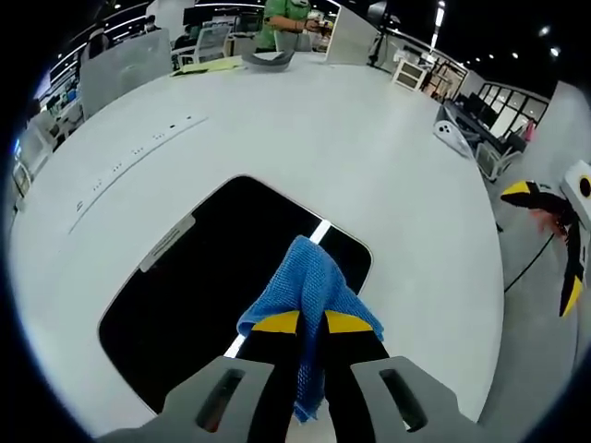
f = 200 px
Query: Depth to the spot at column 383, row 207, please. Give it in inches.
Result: That's 8.5 inches.
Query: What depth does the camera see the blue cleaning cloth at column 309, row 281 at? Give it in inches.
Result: Looks like 4.6 inches.
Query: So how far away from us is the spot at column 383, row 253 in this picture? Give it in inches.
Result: Roughly 7.1 inches from the viewpoint.
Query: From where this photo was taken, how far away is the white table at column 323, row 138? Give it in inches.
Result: 10.6 inches.
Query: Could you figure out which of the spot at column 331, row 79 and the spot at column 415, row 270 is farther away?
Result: It's the spot at column 331, row 79.
